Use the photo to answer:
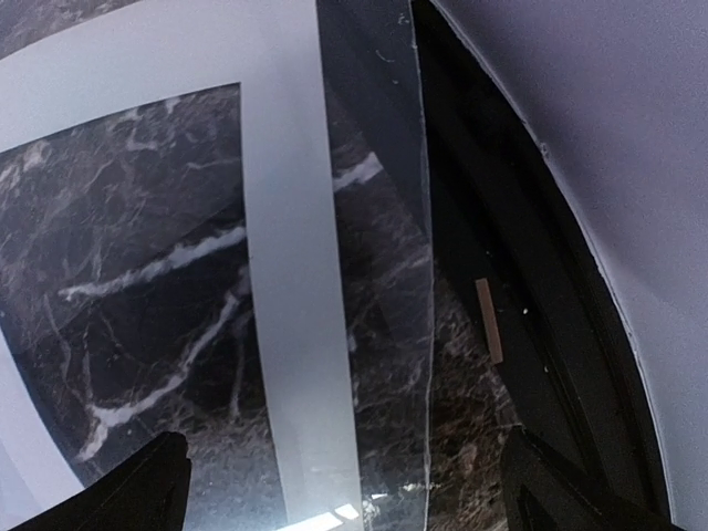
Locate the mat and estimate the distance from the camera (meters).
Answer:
(293,277), 0.106 meters

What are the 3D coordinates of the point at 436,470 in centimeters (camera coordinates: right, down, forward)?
(2.9, 6.5, 10.6)

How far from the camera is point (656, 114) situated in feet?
0.269

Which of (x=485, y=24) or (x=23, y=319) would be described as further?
(x=485, y=24)

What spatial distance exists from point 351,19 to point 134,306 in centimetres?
11.6

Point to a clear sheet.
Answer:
[377,166]

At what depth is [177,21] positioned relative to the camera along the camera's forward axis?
107 mm

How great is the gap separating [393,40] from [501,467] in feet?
0.468

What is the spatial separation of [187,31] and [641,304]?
21.3 centimetres

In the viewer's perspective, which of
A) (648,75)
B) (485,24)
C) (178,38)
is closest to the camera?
(648,75)

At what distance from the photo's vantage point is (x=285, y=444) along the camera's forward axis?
107mm

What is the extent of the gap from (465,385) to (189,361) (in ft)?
0.275

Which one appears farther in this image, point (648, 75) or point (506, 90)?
point (506, 90)

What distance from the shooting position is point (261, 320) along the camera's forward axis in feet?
0.350

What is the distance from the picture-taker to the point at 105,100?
0.108m

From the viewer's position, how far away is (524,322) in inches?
4.64

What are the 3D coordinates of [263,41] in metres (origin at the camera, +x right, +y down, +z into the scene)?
(-0.026, -0.073, 0.106)

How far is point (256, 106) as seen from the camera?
0.107 metres

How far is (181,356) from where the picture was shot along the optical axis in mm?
108
